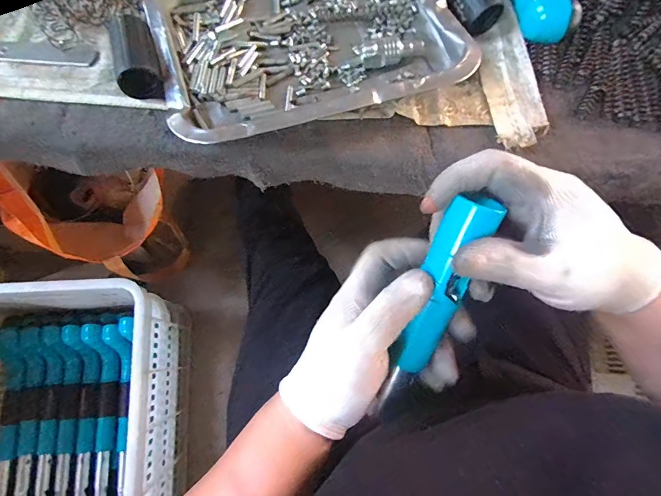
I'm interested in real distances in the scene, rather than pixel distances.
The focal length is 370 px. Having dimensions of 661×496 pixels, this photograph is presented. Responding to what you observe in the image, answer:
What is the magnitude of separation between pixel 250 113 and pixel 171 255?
521 mm

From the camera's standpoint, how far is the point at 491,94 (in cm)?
33.4

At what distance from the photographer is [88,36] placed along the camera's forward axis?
317mm

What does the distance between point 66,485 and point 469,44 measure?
2.880ft

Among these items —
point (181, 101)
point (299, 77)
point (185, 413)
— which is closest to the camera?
point (181, 101)

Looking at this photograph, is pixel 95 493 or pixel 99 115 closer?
pixel 99 115

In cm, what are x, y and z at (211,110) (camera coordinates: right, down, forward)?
(-10.1, -11.6, 30.5)

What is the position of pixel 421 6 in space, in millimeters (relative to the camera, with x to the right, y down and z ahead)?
(80, -216, 338)

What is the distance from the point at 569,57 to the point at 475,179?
237 mm

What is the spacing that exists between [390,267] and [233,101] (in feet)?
0.617

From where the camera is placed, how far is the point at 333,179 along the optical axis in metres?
0.344

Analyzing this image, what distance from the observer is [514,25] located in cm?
34.6

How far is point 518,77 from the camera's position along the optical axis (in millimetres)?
336

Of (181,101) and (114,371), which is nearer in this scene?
(181,101)

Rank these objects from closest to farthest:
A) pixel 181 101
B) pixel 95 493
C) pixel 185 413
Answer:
pixel 181 101 → pixel 95 493 → pixel 185 413

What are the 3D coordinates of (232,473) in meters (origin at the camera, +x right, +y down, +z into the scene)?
(-0.063, 0.143, 0.231)

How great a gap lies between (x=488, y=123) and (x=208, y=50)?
0.247 m

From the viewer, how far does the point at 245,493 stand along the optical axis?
0.229 metres

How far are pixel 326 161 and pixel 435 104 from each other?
0.342ft

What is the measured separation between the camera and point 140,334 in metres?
0.529

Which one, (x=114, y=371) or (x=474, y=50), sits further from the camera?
(x=114, y=371)

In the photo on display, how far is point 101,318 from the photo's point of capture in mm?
669

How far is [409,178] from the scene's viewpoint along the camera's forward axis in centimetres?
32.7
